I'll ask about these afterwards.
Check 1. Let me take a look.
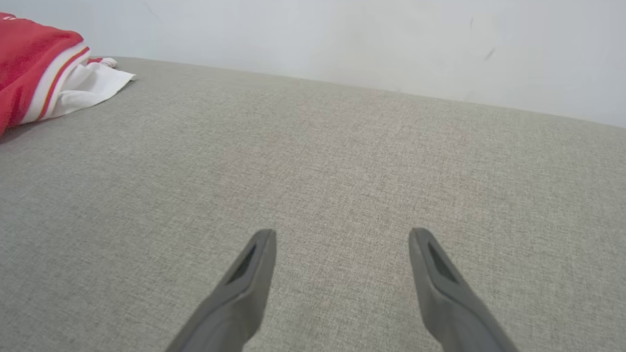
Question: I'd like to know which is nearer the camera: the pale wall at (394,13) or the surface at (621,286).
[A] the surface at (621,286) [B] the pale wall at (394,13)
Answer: [A] the surface at (621,286)

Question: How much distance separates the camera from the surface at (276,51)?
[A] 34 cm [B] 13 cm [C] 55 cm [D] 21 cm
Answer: [C] 55 cm

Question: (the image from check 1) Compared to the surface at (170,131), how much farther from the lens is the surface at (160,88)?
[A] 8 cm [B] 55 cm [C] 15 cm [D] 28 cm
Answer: [A] 8 cm

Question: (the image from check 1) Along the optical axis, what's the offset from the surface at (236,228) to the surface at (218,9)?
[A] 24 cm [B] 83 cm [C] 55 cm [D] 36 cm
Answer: [D] 36 cm

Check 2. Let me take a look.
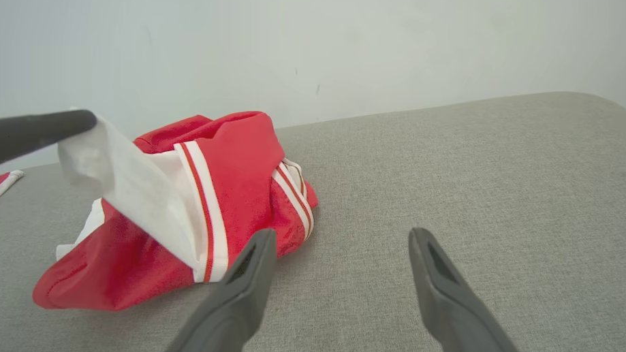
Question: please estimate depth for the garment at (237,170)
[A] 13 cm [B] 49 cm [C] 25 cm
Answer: [C] 25 cm

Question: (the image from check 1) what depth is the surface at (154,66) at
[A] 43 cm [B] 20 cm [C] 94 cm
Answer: [A] 43 cm

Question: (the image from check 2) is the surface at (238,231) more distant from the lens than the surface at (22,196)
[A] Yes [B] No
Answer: [B] No

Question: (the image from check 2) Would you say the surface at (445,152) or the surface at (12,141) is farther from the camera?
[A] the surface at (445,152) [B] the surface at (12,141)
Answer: [A] the surface at (445,152)

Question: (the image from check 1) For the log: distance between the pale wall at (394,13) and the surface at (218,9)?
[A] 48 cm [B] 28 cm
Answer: [B] 28 cm

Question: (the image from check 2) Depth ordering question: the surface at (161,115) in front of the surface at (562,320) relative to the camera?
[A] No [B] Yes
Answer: [A] No

